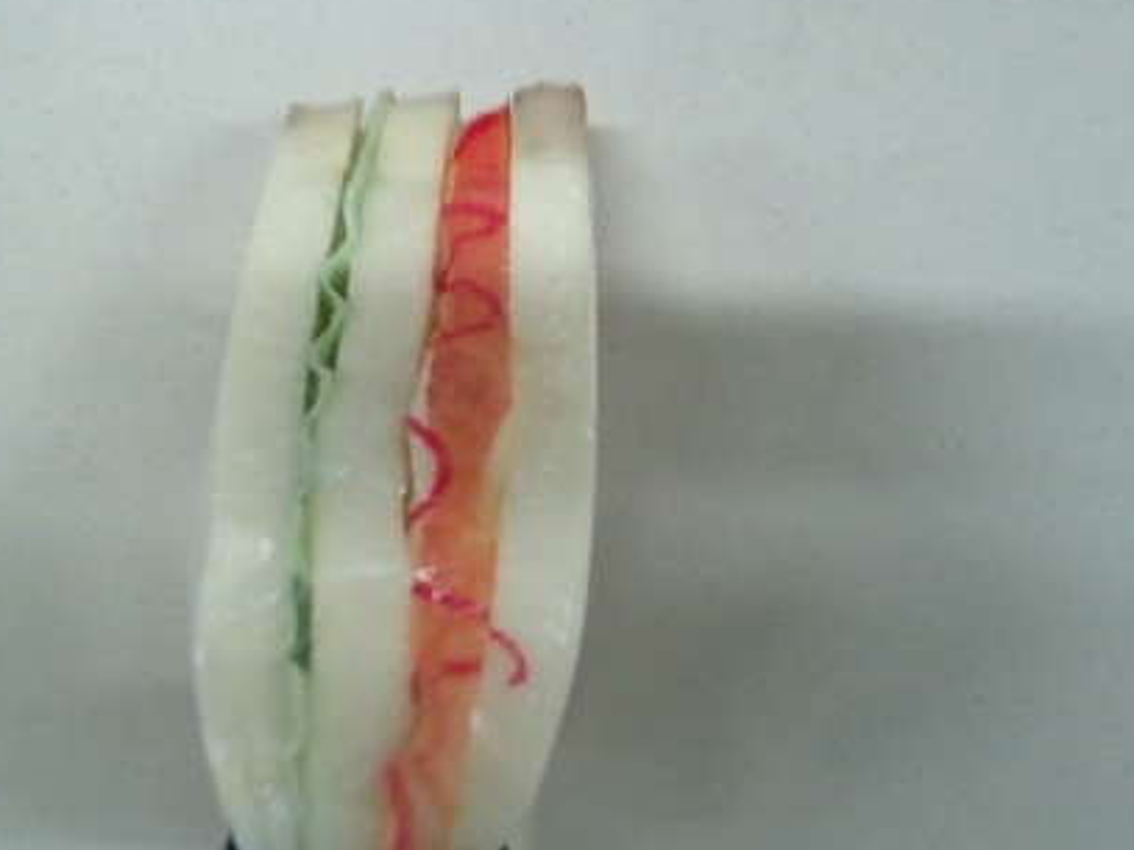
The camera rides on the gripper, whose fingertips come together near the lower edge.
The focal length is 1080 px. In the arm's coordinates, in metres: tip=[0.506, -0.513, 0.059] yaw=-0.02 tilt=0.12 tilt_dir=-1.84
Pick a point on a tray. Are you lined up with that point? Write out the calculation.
Tray: pixel (1012, 639)
Going straight down, the gripper lands at: (381, 831)
Offset right in the picture ≈ 0.119 m
Offset up in the picture ≈ 0.008 m
Picture right, in the arm's axes = (cos(yaw), sin(yaw)) = (cos(-0.02), sin(-0.02)) = (1.000, -0.020)
Picture up, in the arm's axes = (-sin(yaw), cos(yaw)) = (0.020, 1.000)
Move = offset right · picture right + offset up · picture up = 0.119 · (1.000, -0.020) + 0.008 · (0.020, 1.000) = (0.119, 0.006) m
Goal = tip + move = (0.506, -0.513) + (0.119, 0.006) = (0.625, -0.507) m
Distance to move = √(0.119² + 0.006²) = 0.119 m
Lined up (within 0.02 m)? 0.119 ≥ 0.02, so no
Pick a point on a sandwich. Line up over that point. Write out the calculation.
Sandwich: pixel (399, 555)
Going straight down, the gripper lands at: (381, 831)
Offset right in the picture ≈ 0.006 m
Offset up in the picture ≈ 0.053 m
Picture right, in the arm's axes = (cos(yaw), sin(yaw)) = (cos(-0.02), sin(-0.02)) = (1.000, -0.020)
Picture up, in the arm's axes = (-sin(yaw), cos(yaw)) = (0.020, 1.000)
Move = offset right · picture right + offset up · picture up = 0.006 · (1.000, -0.020) + 0.053 · (0.020, 1.000) = (0.007, 0.053) m
Goal = tip + move = (0.506, -0.513) + (0.007, 0.053) = (0.513, -0.460) m
Distance to move = √(0.007² + 0.053²) = 0.053 m
Lined up before moving (within 0.02 m)? 0.053 ≥ 0.02, so no
